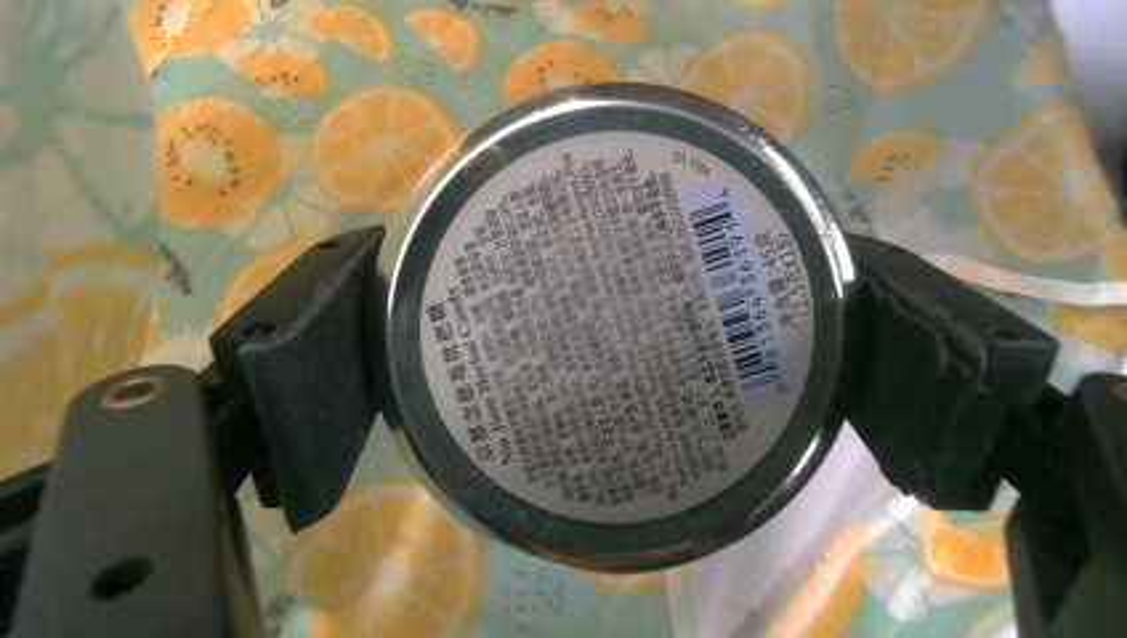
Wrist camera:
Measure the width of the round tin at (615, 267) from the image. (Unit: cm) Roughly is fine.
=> 6
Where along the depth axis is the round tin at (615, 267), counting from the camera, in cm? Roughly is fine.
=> 7
